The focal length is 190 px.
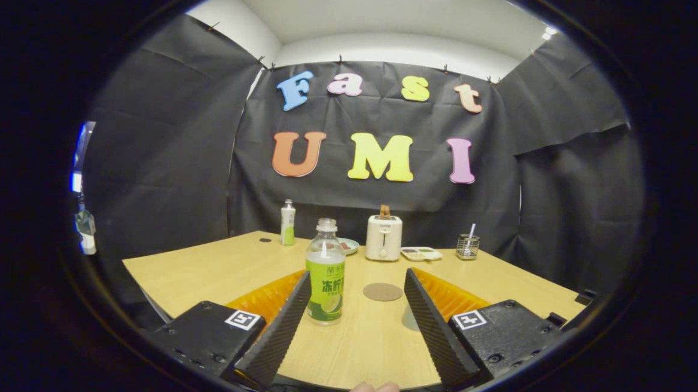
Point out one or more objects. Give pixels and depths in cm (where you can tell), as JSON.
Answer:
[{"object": "wire holder", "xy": [468, 245]}, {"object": "small dish", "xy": [349, 245]}, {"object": "tray", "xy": [421, 253], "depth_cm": 70.2}, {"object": "table", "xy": [212, 269], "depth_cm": 37.7}, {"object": "toaster", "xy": [383, 238], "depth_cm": 64.9}]

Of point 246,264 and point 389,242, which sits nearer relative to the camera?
point 246,264

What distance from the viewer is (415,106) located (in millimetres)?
1014

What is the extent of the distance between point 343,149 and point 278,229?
63.0cm

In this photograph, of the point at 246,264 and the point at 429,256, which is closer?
the point at 246,264

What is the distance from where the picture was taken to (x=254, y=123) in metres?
1.041

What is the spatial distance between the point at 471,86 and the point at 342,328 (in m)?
1.663

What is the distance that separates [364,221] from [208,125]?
108.8 centimetres

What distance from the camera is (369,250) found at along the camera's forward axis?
66.8 centimetres

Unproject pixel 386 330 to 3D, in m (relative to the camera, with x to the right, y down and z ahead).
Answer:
(0.058, 0.258, 0.239)

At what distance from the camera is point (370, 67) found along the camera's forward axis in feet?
3.520

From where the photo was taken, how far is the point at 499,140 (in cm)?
90.1

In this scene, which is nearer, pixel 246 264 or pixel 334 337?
pixel 334 337

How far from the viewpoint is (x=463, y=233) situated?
2.958ft

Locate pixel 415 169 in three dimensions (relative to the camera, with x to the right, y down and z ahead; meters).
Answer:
(0.349, -0.162, 0.967)

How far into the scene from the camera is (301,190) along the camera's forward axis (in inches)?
40.08

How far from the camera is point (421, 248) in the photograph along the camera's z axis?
2.550 feet

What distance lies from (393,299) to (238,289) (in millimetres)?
342
